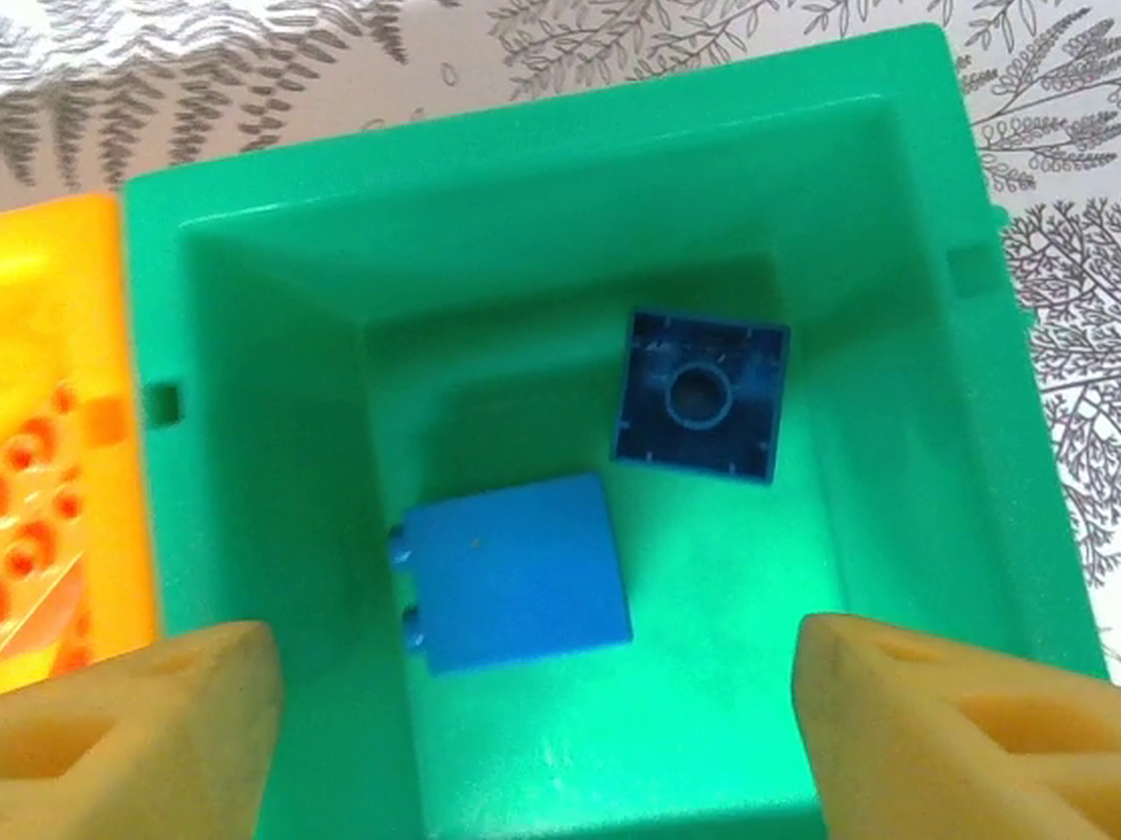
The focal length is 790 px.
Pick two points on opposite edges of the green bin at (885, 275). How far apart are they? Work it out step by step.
True size ~ 11.9 cm
Opposite edges: (158, 570), (1038, 399)
Size in pixels = sqrt((1038 - 158)**2 + (570 - 399)**2) = 896 px
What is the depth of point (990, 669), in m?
0.07
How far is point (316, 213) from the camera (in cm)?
11.4
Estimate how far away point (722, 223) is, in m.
0.15
